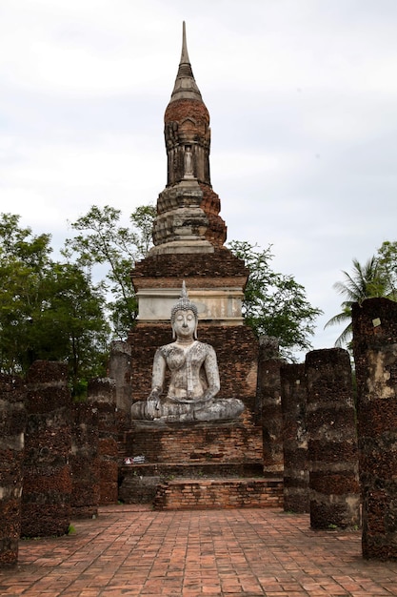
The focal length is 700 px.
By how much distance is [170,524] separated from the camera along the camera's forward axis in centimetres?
952

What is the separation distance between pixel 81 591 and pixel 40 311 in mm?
18768

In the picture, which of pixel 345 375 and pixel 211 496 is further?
pixel 211 496

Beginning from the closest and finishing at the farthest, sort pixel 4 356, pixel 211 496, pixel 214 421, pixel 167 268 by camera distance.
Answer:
1. pixel 211 496
2. pixel 214 421
3. pixel 167 268
4. pixel 4 356

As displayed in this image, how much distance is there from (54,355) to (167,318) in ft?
17.8

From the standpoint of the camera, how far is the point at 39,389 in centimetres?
873

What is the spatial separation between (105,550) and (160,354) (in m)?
9.94

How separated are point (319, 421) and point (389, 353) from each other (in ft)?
8.43

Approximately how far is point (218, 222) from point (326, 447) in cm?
1370

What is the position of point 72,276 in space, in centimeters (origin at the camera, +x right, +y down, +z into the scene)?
(-436, -78, 2447)

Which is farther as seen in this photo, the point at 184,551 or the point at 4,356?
the point at 4,356

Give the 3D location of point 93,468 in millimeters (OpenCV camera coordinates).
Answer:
(-1578, 2561, 10617)

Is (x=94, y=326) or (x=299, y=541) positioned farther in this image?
(x=94, y=326)

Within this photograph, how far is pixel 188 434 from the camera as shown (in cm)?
1541

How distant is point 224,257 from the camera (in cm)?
2048

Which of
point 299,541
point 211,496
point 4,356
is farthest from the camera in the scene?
point 4,356

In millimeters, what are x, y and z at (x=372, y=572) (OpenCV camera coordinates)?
(1423, 2236, 5754)

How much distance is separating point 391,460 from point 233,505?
6.00 m

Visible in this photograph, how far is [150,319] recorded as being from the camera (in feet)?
65.2

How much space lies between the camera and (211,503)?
1166cm

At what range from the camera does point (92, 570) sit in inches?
241

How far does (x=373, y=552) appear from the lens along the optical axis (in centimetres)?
624

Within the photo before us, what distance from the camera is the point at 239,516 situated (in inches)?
410
